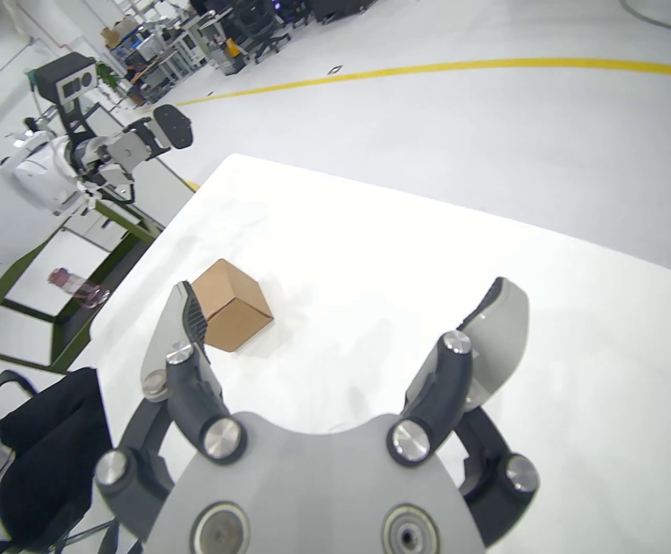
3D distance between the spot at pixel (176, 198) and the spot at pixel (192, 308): 165 cm
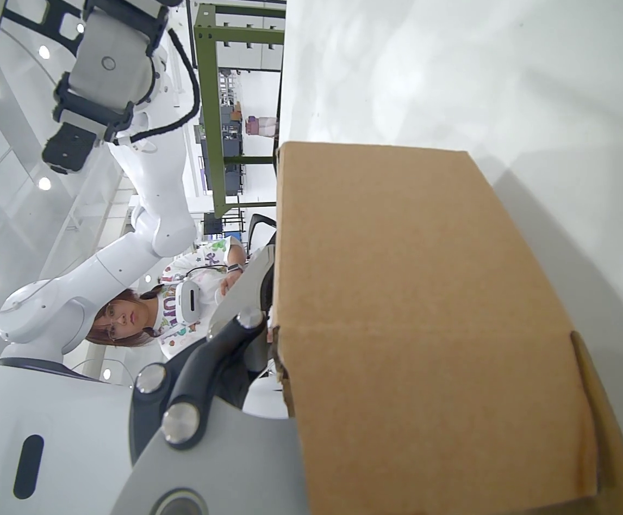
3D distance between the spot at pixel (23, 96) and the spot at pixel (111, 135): 585 cm
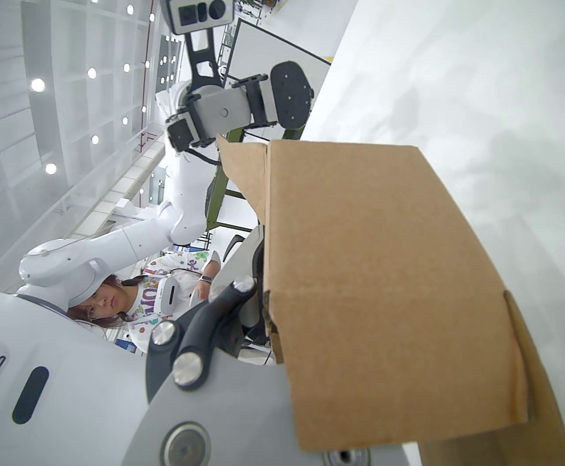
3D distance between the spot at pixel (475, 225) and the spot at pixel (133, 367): 53 cm
